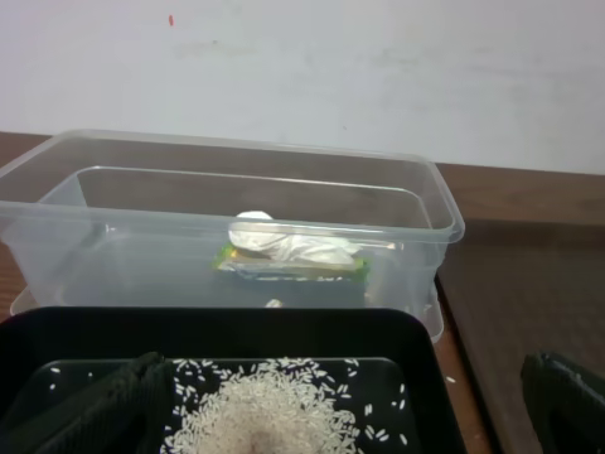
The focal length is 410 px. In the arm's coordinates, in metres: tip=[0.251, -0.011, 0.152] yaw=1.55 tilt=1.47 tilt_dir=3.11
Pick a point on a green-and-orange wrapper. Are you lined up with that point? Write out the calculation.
Green-and-orange wrapper: pixel (299, 266)
Where the gripper would land if lowered vertically: below the picture
Offset right in the picture ≈ -0.022 m
Offset up in the picture ≈ 0.158 m
Picture right, in the arm's axes = (cos(yaw), sin(yaw)) = (cos(1.55), sin(1.55)) = (0.021, 1.000)
Picture up, in the arm's axes = (-sin(yaw), cos(yaw)) = (-1.000, 0.021)
Move = offset right × picture right + offset up × picture up = -0.022 × (0.021, 1.000) + 0.158 × (-1.000, 0.021) = (-0.158, -0.019) m
Target = tip + move = (0.251, -0.011) + (-0.158, -0.019) = (0.093, -0.030) m
Length of the move = √((-0.158)² + (-0.019)²) = 0.159 m
Lined up (within 0.02 m)? 0.159 ≥ 0.02, so no
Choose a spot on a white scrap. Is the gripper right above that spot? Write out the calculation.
White scrap: pixel (282, 242)
Where the gripper would land if lowered vertically: below the picture
Offset right in the picture ≈ -0.033 m
Offset up in the picture ≈ 0.157 m
Picture right, in the arm's axes = (cos(yaw), sin(yaw)) = (cos(1.55), sin(1.55)) = (0.021, 1.000)
Picture up, in the arm's axes = (-sin(yaw), cos(yaw)) = (-1.000, 0.021)
Move = offset right × picture right + offset up × picture up = -0.033 × (0.021, 1.000) + 0.157 × (-1.000, 0.021) = (-0.158, -0.030) m
Target = tip + move = (0.251, -0.011) + (-0.158, -0.030) = (0.093, -0.041) m
Length of the move = √((-0.158)² + (-0.030)²) = 0.161 m
Lined up (within 0.02 m)? 0.161 ≥ 0.02, so no
